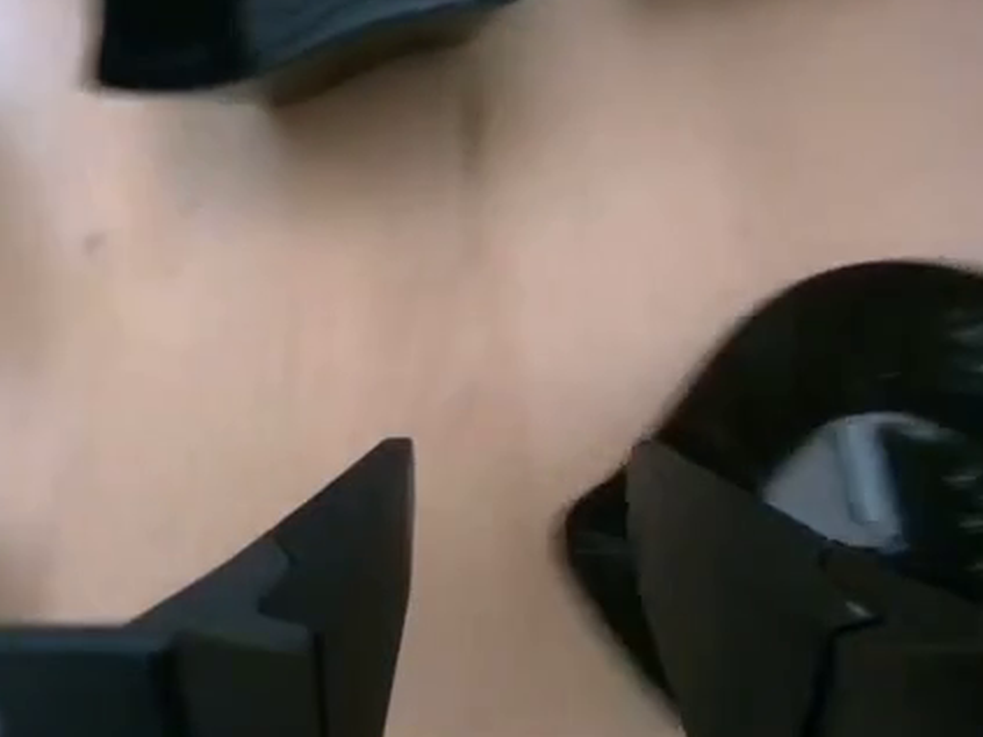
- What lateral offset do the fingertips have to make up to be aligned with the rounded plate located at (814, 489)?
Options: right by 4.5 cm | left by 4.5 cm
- right by 4.5 cm
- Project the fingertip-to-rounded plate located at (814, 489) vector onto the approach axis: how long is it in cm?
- 0.7 cm
